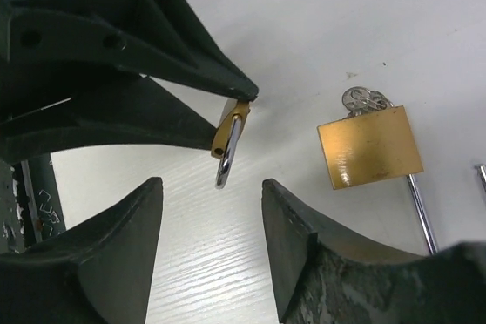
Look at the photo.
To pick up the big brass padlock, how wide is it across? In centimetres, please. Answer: ~5.6 centimetres
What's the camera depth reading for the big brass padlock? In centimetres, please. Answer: ~22.1 centimetres
